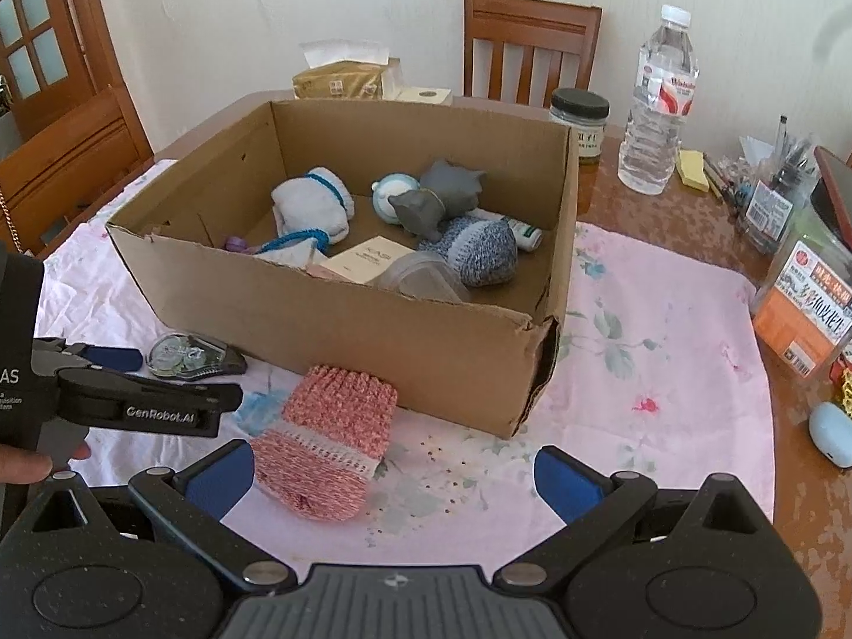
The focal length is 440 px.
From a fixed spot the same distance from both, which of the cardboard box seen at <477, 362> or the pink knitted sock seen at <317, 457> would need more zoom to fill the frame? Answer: the pink knitted sock
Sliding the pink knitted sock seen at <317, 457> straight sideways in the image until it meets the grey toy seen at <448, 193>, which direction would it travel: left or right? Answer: right
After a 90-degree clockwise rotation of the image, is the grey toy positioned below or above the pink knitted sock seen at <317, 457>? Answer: below
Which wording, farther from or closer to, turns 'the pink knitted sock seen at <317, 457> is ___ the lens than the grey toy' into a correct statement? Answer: closer to
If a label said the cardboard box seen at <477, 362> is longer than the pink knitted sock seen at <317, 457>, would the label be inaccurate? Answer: no
